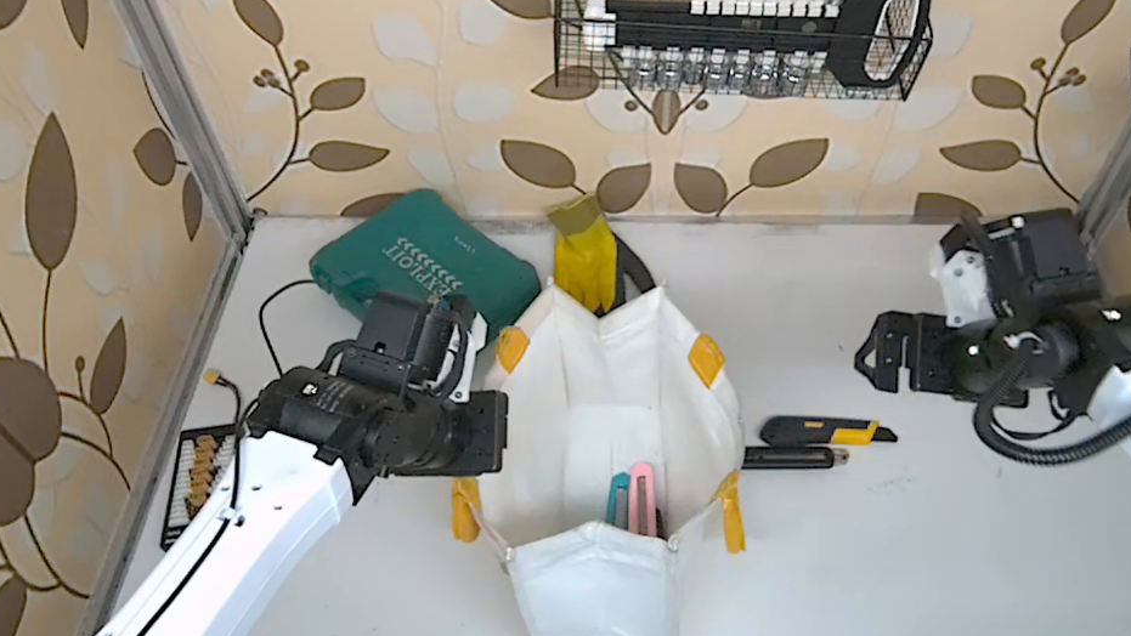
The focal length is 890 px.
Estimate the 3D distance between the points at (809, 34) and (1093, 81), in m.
0.460
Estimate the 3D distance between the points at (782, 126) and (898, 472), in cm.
45.1
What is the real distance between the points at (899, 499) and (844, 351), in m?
0.196
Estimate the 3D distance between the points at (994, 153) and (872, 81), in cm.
36.6
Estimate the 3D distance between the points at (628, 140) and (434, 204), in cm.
27.7
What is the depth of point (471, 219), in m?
1.242
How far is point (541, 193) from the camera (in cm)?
122.8
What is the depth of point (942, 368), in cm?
72.7
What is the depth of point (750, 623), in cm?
89.2
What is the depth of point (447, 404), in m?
0.699
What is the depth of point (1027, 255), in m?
0.629
